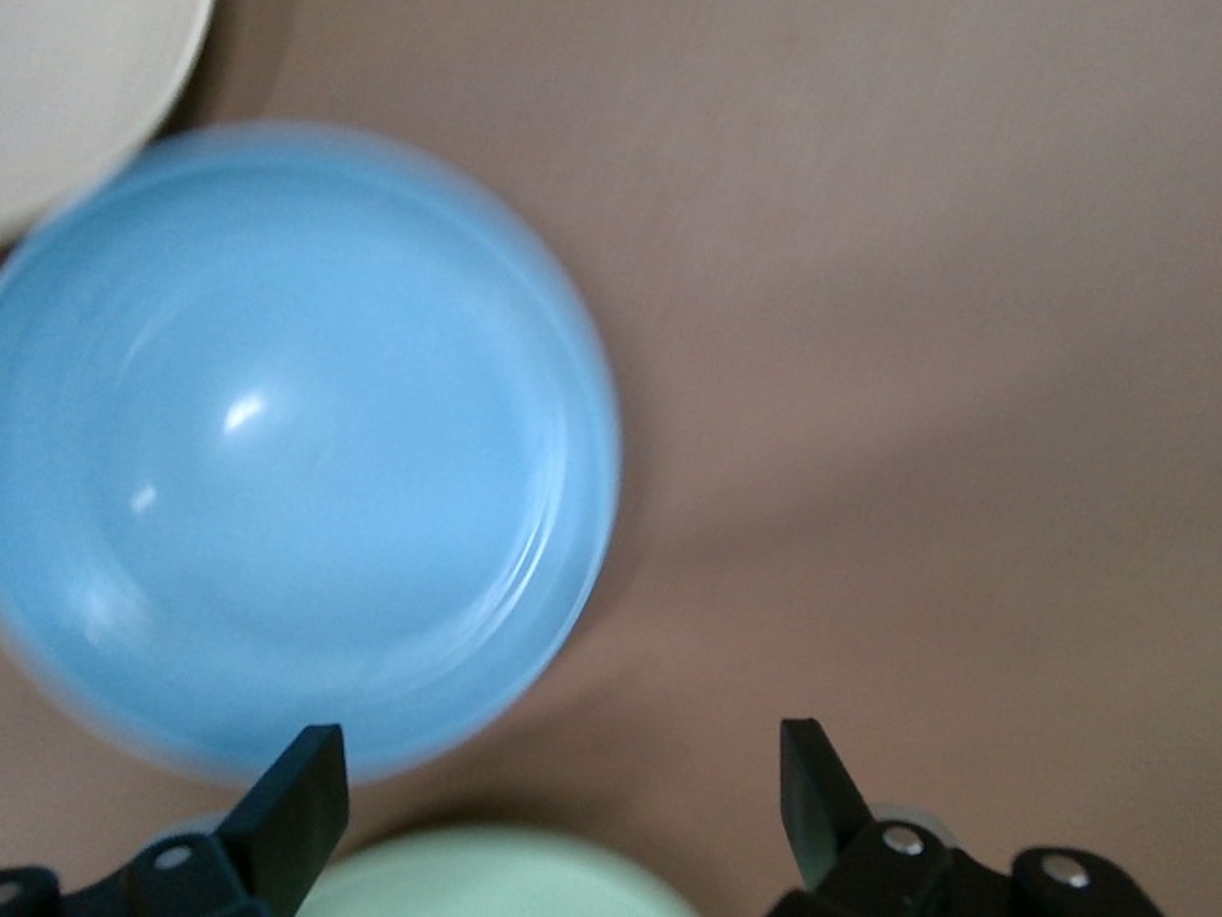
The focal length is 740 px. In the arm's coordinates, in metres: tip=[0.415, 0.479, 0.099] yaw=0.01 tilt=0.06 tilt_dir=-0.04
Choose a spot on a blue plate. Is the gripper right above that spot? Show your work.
Blue plate: pixel (312, 434)
Where the gripper would land: (566, 616)
Gap right in the image ≈ -0.080 m
Gap up in the image ≈ 0.061 m
Image right, in the arm's axes = (cos(yaw), sin(yaw)) = (cos(0.01), sin(0.01)) = (1.000, 0.010)
Image up, in the arm's axes = (-sin(yaw), cos(yaw)) = (-0.010, 1.000)
Move = gap right · image right + gap up · image up = -0.080 · (1.000, 0.010) + 0.061 · (-0.010, 1.000) = (-0.081, 0.060) m
Target = tip + move = (0.415, 0.479) + (-0.081, 0.060) = (0.334, 0.539) m
Distance to move = √((-0.081)² + 0.060²) = 0.101 m
Lined up (within 0.02 m)? 0.101 ≥ 0.02, so no
